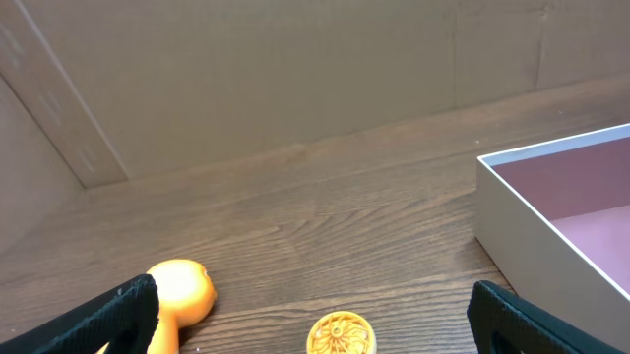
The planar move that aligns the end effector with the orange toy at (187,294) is 0.113 metres left and 0.143 metres down.
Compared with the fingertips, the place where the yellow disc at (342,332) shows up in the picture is lower.
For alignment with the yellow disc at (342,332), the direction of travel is right.
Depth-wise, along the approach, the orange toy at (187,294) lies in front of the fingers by 0.135 metres.
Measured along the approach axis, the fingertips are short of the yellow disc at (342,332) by 0.091 metres.
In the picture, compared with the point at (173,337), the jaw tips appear higher.
